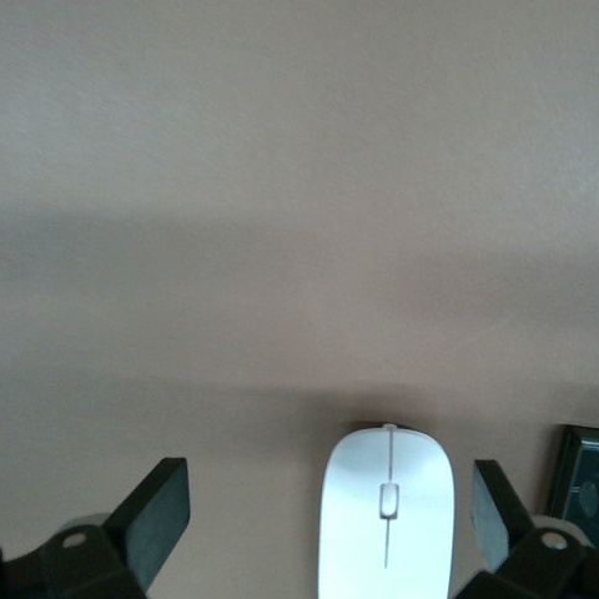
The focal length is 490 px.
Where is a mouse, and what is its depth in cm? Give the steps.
Location: (386, 539)
Opposite edges: (321, 511), (453, 511)
Span in the image = 453 − 321 = 132 px
Physical span ≈ 5.4 cm
Depth = focal length × physical span / span in the image = 490 × 5.4 / 132 = 20.0 cm
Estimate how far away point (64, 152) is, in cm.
19.5
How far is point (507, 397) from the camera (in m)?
0.211
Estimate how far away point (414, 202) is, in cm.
19.6
